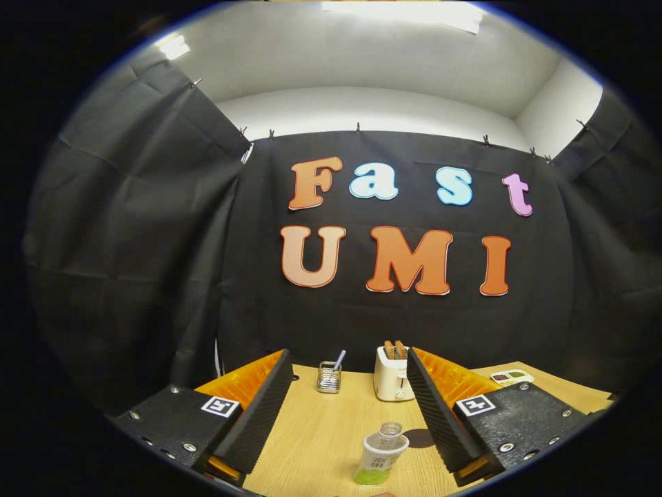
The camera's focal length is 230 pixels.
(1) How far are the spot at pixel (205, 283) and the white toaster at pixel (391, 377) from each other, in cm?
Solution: 82.0 centimeters
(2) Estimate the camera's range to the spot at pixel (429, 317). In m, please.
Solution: 0.797 meters
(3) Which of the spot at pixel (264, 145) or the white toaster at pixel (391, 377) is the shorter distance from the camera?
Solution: the white toaster at pixel (391, 377)
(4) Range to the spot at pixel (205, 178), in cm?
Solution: 90.4 centimeters
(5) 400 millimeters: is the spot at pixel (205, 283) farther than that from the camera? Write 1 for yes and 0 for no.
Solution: 1
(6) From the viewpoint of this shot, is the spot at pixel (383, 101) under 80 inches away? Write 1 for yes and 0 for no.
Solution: 1
